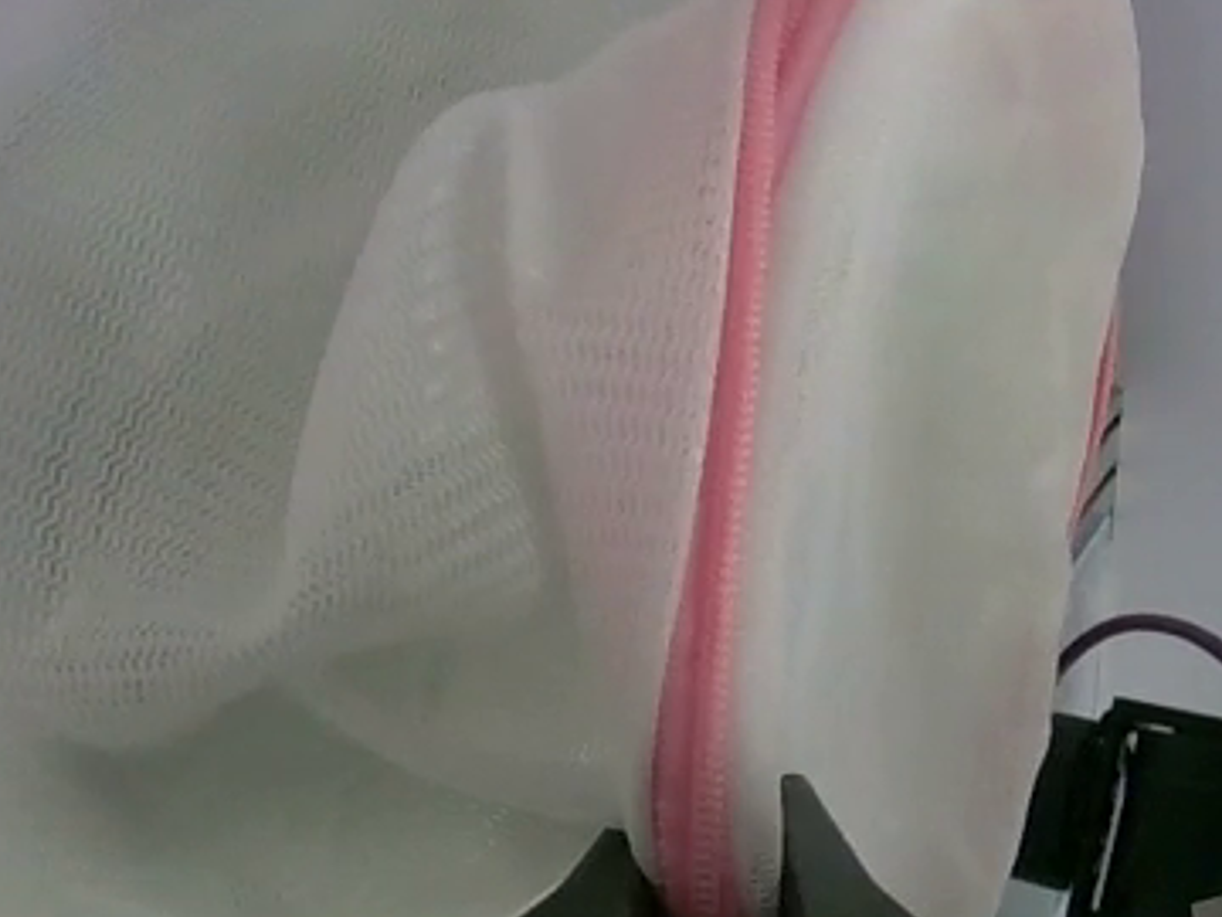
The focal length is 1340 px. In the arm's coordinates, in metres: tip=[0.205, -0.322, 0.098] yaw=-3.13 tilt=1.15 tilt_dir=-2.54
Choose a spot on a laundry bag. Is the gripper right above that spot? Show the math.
Laundry bag: at (470, 365)
Spot straight below the gripper: (430, 742)
Gap right in the image ≈ -0.006 m (measured parallel to the ground, though from here the point appears right of the landing spot)
Gap up in the image ≈ 0.049 m
Image right, in the arm's axes = (cos(yaw), sin(yaw)) = (cos(-3.13), sin(-3.13)) = (-1.000, -0.012)
Image up, in the arm's axes = (-sin(yaw), cos(yaw)) = (0.012, -1.000)
Move = gap right × image right + gap up × image up = -0.006 × (-1.000, -0.012) + 0.049 × (0.012, -1.000) = (0.007, -0.049) m
Target = tip + move = (0.205, -0.322) + (0.007, -0.049) = (0.212, -0.371) m
Length of the move = √(0.007² + (-0.049)²) = 0.049 m
Lined up (within 0.02 m)? 0.049 ≥ 0.02, so no
